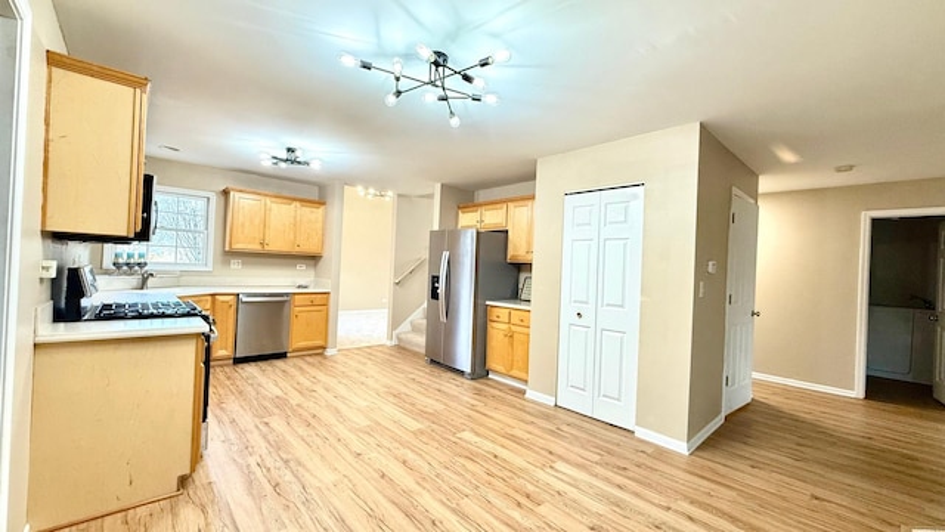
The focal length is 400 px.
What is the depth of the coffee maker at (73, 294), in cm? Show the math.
Endpoints: (74, 265), (74, 321)
True size ~ 31.8 cm
Size in the image = 321 - 265 = 56 px
Depth = focal length * true size / size in the image = 400 * 31.8 / 56 = 227.1 cm
